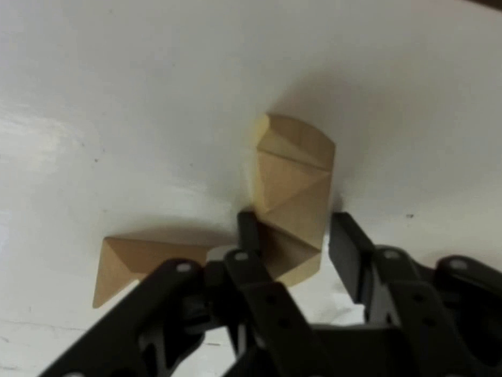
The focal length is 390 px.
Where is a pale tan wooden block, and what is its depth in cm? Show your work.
Position in the image: (288, 137)
Opposite edges: (256, 128), (334, 151)
Span in pixels = √((334 - 256)² + (151 - 128)²) = 81 px
Physical span ≈ 2.9 cm
Depth = focal length · physical span / span in pixels = 390 · 2.9 / 81 = 14.0 cm
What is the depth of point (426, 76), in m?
0.142
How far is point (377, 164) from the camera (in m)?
0.160
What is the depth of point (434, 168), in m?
0.162
